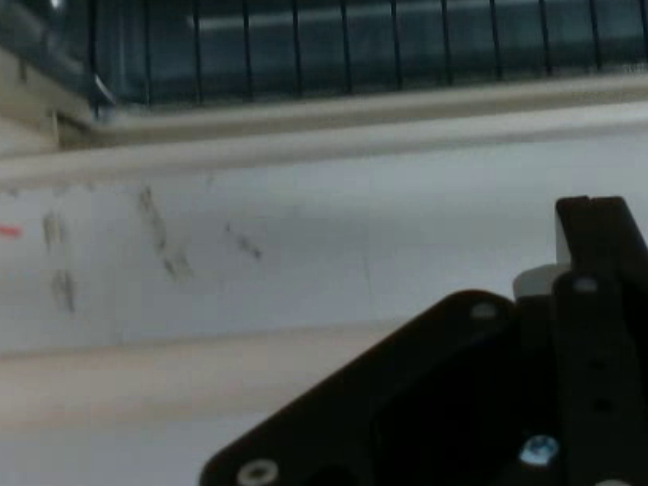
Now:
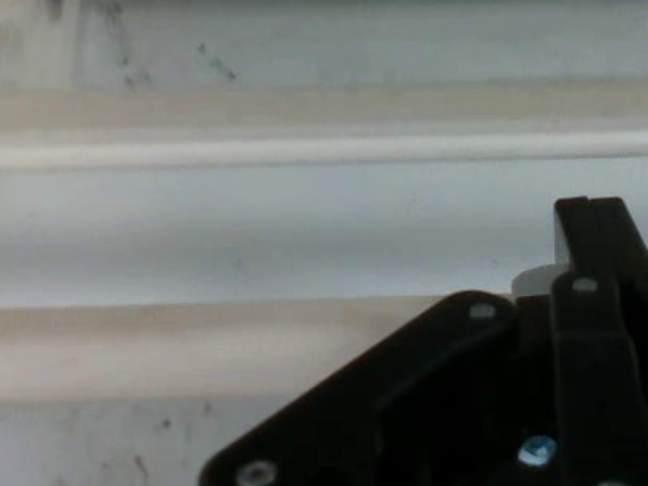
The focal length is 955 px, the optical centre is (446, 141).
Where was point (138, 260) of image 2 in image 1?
[192, 419]
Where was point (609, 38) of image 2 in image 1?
hidden
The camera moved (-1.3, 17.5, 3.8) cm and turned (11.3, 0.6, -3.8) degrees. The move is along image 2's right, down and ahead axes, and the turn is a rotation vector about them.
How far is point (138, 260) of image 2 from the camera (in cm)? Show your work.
Same point in image 1: (192, 419)
Lens distortion: small
With the camera's turn undone = (192, 419) rotated by (-11.3, -0.6, 3.8) degrees = (134, 620)
Shift in y = 620 − 260 = 360 px
Pixels from centre = 620 − 141 = 479 px
Depth = (focal length × move down − pixels from centre × move ahead) / shift = (955 × 17.5 − 479 × 3.8) / 360 = (16712.5 − 1820.2) / 360 = 14892.3 / 360 = 41.4 cm
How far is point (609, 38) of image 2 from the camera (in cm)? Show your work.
Same point in image 1: hidden, so can't triangulate
Depth by eye ≈ 46.2 cm
